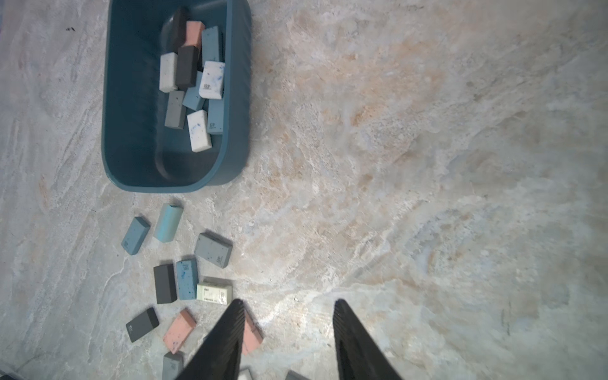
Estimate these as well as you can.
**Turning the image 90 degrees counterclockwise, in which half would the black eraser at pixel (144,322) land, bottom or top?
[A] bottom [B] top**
[A]

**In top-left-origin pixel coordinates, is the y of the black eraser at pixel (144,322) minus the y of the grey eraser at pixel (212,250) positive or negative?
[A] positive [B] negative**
[A]

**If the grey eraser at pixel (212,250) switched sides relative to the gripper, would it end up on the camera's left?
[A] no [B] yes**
[A]

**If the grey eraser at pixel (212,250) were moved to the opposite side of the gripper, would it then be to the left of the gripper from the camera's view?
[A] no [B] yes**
[A]

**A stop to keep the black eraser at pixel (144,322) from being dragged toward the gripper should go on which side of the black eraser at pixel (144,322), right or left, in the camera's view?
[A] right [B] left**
[A]

